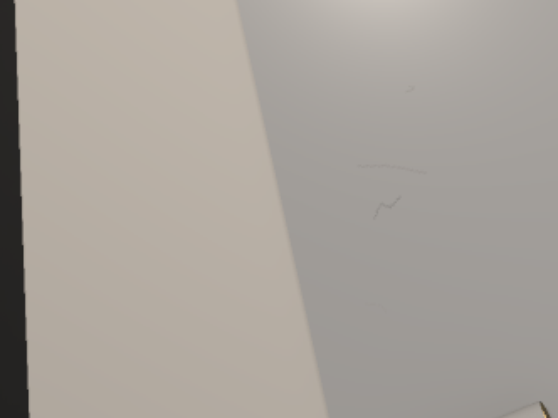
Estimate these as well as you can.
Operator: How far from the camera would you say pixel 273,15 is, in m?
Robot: 0.323m.
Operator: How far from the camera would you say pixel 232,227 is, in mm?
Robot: 324mm.
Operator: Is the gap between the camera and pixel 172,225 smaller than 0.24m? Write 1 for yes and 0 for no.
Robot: 0
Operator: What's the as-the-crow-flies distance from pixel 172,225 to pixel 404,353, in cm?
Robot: 10.5cm.
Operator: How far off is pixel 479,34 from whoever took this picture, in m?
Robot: 0.293m.
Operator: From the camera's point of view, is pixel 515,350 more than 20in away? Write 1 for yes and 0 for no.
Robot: 0
